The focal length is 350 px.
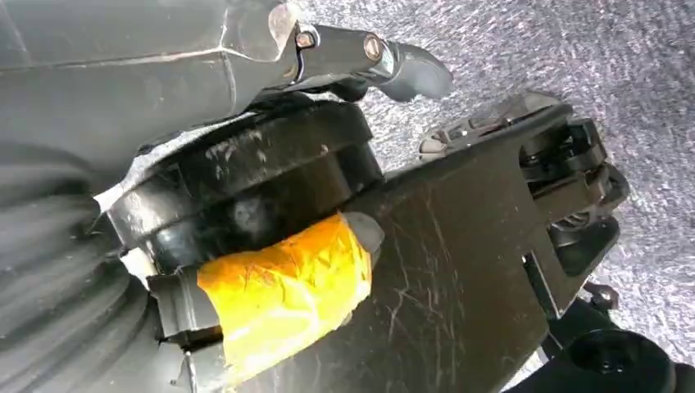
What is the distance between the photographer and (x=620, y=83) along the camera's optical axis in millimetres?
417

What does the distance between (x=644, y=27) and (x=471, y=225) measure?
43.1 cm

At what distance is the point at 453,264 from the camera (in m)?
0.131

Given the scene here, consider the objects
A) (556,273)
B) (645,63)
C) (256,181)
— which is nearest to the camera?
(256,181)

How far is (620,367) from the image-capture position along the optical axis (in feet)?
0.733

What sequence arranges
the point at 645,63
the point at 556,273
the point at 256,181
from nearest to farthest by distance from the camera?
1. the point at 256,181
2. the point at 556,273
3. the point at 645,63

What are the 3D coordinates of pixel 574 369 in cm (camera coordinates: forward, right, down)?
(22.6, 14.1, 10.8)

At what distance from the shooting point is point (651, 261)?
1.485 ft

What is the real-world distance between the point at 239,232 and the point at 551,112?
0.162 meters

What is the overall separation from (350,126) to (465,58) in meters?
0.426

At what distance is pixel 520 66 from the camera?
0.460m

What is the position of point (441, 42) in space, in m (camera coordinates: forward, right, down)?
(0.497, 0.120, -0.228)

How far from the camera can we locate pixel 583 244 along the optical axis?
18.3 cm

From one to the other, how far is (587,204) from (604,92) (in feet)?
1.169

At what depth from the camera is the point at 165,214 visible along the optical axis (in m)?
0.111

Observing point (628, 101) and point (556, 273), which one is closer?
point (556, 273)

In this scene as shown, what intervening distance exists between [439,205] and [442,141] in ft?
1.353

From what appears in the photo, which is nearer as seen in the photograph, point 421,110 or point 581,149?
point 581,149

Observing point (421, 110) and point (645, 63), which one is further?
point (421, 110)

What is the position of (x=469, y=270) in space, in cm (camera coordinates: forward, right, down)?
(13.4, 4.3, 2.6)

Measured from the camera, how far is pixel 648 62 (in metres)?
0.400

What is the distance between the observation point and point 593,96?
1.419 ft
